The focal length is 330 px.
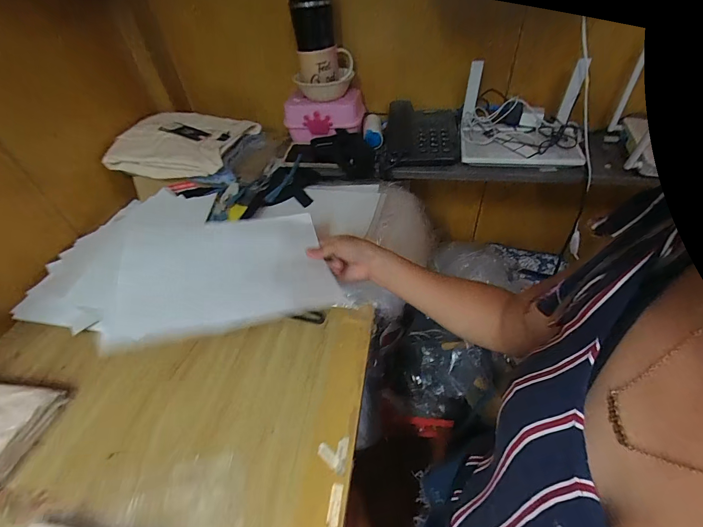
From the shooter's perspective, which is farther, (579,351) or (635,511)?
(579,351)

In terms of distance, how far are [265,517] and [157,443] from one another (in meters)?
0.170

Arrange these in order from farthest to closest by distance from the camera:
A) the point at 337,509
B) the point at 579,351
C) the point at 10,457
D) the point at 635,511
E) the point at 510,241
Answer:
the point at 510,241 → the point at 10,457 → the point at 337,509 → the point at 579,351 → the point at 635,511

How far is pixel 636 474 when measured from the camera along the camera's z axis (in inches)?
6.43

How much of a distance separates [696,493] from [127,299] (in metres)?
0.470

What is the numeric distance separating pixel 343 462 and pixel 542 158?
0.641 metres

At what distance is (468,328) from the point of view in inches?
16.62

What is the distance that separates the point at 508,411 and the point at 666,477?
10.2 centimetres

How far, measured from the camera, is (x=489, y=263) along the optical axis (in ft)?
2.508

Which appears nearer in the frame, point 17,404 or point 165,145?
point 17,404

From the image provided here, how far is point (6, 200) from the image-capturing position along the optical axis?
581 mm

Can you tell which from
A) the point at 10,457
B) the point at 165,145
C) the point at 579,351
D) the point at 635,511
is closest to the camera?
the point at 635,511

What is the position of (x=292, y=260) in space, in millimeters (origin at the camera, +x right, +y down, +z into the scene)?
(-82, -5, 464)

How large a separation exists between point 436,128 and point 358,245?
0.412 metres

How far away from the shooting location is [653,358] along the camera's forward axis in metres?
0.178

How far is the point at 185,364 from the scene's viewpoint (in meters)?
0.458

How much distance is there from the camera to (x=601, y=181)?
2.116 ft

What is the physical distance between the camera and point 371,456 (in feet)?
3.516

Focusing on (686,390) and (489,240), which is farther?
(489,240)

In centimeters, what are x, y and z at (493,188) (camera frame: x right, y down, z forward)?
(37.3, -19.7, 86.8)

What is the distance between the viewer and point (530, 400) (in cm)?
23.2

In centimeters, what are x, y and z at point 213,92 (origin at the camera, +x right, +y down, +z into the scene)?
(-38.2, -47.4, 91.9)

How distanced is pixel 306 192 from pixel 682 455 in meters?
0.633
